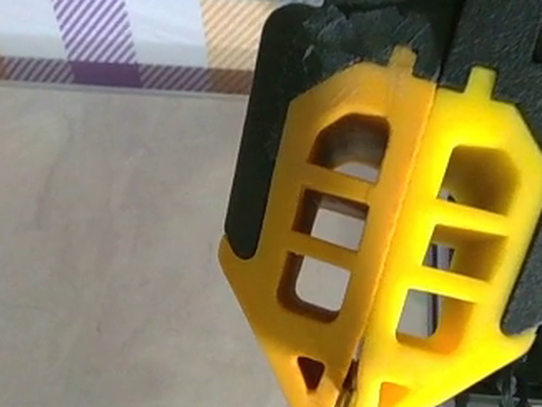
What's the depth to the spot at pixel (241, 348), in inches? 18.9 in
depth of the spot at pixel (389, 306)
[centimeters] 9.6 cm
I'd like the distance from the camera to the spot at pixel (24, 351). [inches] 19.3 in
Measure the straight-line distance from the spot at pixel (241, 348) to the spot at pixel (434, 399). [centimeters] 38.9 cm
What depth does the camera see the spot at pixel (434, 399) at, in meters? 0.100 m
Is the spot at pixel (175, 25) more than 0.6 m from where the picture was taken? Yes
